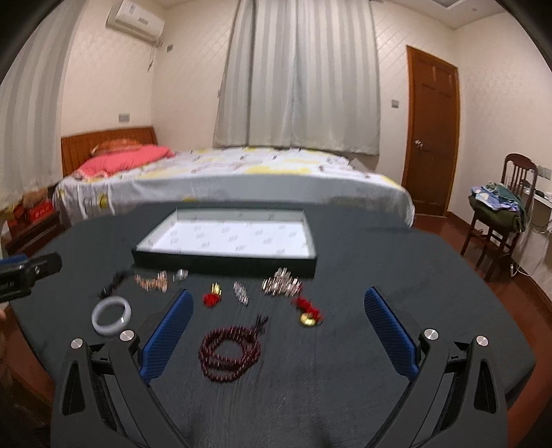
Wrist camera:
Operator: Who is nearer to the camera, the point at <244, 359> or the point at <312, 119>?
Robot: The point at <244, 359>.
Operator: Measure the straight-line distance from the point at <386, 310> to the point at <312, 119>.
Robot: About 206.2 cm.
Operator: Which one is more in the foreground, the point at <419, 118> or the point at <200, 266>?
Robot: The point at <200, 266>.
Operator: The point at <114, 309> or the point at <154, 257>: which one is farther away from the camera?
Robot: The point at <154, 257>.
Operator: depth from camera for the point at <386, 310>
Robot: About 8.6 cm.
Operator: Let me check the distance from the point at <200, 266> to the point at <114, 309>.
Robot: About 16.2 cm.
Operator: Distance of the point at <154, 257> relative to the point at <244, 359>?
Robot: About 23.6 cm.
